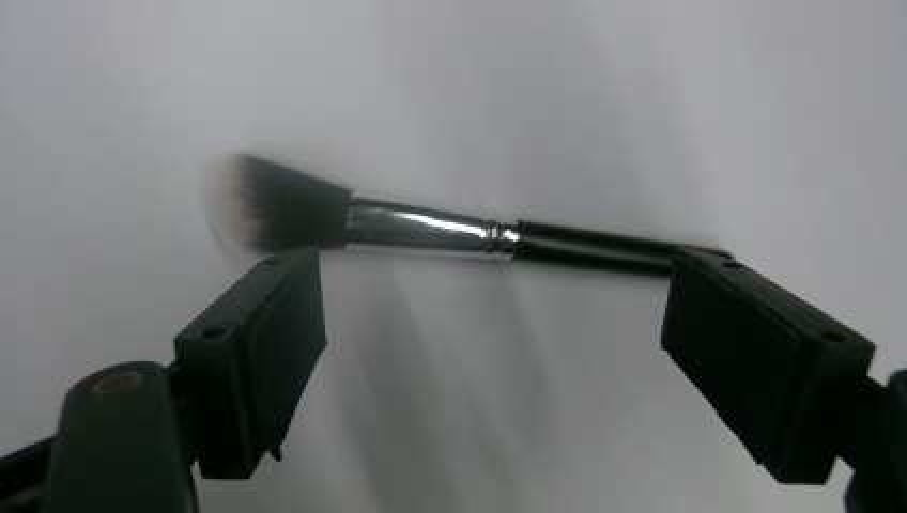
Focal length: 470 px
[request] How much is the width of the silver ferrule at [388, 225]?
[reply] 0.4 inches
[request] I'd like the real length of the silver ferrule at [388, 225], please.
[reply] 1.8 inches
